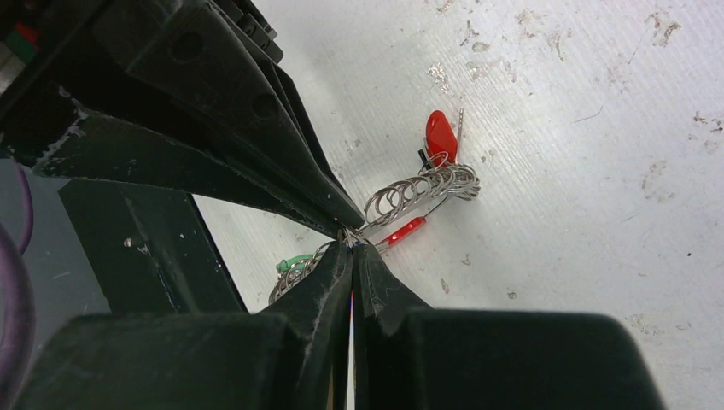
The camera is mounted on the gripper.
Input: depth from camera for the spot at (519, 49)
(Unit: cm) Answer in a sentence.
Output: In this image, the depth of the spot at (519, 49) is roughly 24.5 cm.
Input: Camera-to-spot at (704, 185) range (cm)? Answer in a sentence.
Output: From where the picture was taken, the spot at (704, 185) is about 21.8 cm away.
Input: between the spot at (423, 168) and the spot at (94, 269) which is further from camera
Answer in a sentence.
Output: Ranking the spot at (423, 168) and the spot at (94, 269) by depth, the farther comes out as the spot at (94, 269).
